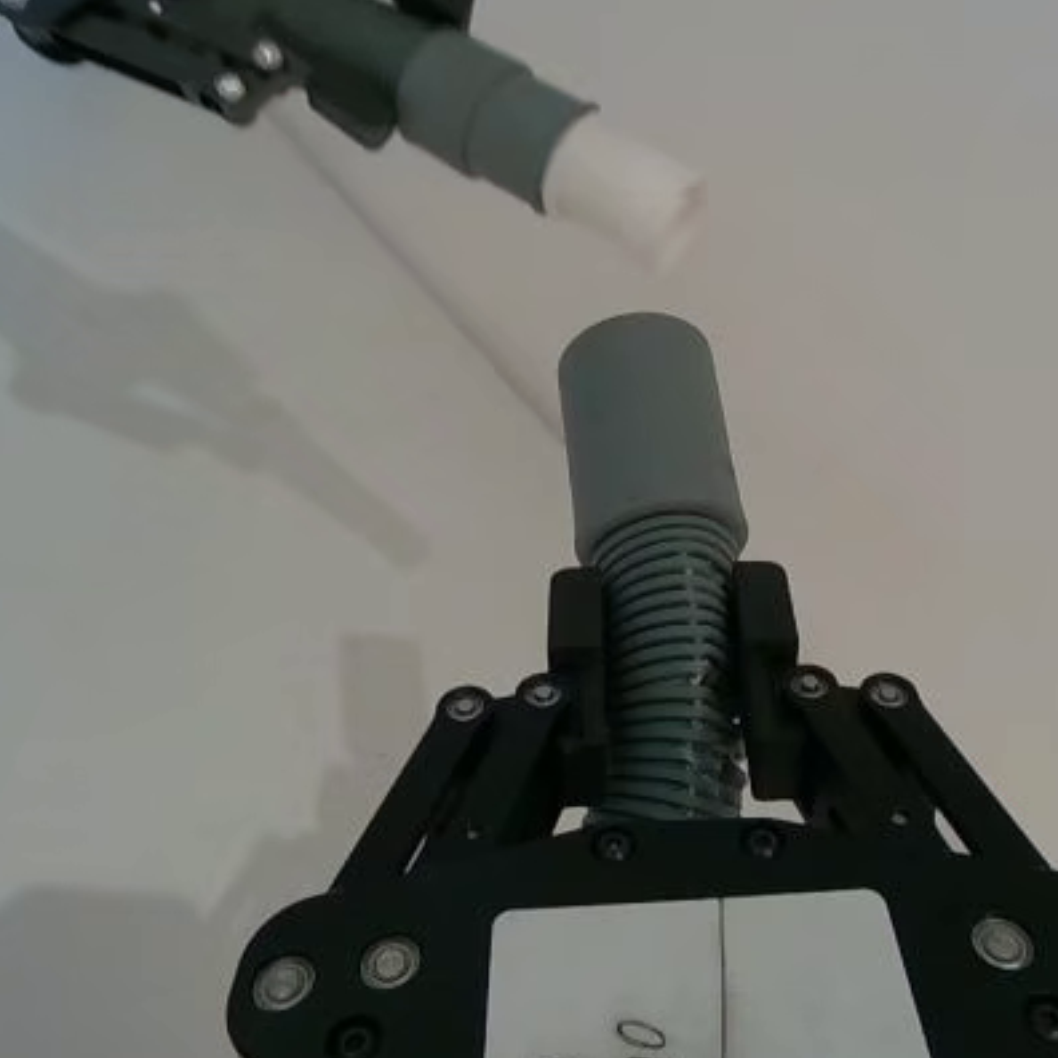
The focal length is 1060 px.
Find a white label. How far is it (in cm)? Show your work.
Position in the image: (720, 1027)
Edge pixels: (490, 1013), (915, 1013)
Size in pixels = 915 − 490 = 425 px
Real size ≈ 4.0 cm
Distance = focal length × real size ÷ size in pixels = 1060 × 4.0 ÷ 425 = 10.0 cm
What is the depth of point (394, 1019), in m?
0.10
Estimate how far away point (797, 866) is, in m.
0.11
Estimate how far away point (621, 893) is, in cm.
11.0
